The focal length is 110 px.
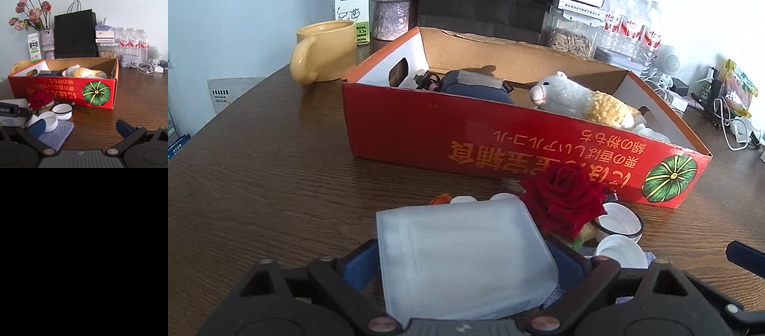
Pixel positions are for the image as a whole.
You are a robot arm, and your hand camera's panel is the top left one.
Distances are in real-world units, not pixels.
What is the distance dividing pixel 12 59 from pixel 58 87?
1.03m

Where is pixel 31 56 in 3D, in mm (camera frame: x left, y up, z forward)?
(343, 191, 638)

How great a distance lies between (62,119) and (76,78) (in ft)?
0.28

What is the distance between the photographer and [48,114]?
7.53 inches

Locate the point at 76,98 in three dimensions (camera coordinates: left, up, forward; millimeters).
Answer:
(18, -33, 242)

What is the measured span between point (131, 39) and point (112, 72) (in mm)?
321

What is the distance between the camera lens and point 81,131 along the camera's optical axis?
6.93 inches

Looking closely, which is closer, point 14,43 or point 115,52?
point 115,52

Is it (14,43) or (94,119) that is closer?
(94,119)

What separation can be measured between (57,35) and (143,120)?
2.079 ft

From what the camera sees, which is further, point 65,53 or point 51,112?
point 65,53

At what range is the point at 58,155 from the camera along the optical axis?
48mm

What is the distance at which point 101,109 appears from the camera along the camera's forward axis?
0.23m

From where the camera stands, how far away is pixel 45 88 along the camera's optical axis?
0.26m

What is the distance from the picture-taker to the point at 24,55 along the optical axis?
34.47 inches

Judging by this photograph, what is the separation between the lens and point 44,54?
69.3cm

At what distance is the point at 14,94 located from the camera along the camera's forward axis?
31.8 centimetres
